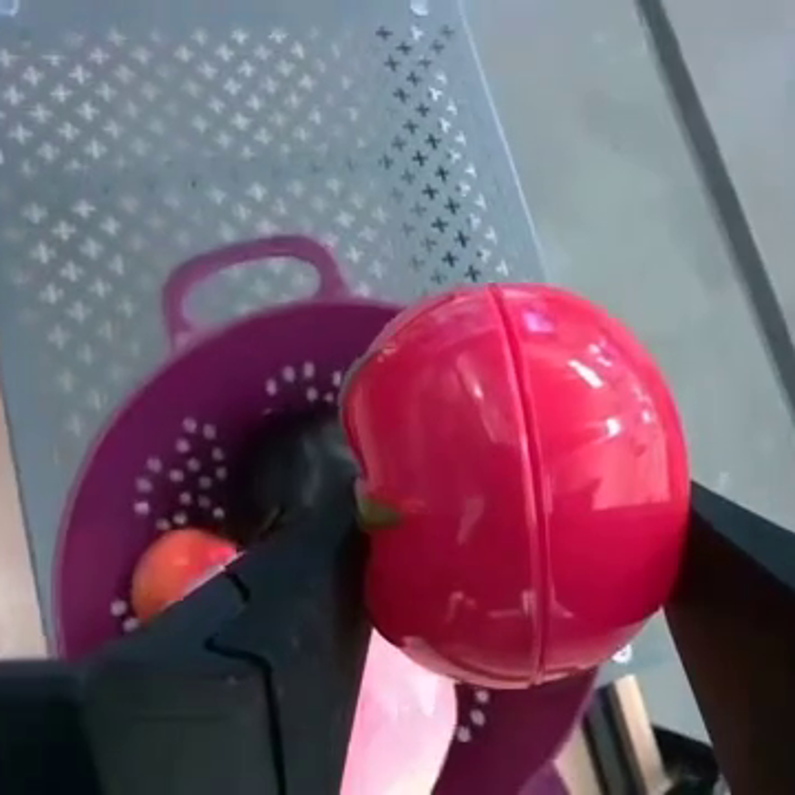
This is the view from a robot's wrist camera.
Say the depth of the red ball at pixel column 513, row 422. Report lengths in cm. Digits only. 8.2
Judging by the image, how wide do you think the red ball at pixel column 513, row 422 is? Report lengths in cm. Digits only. 4.0
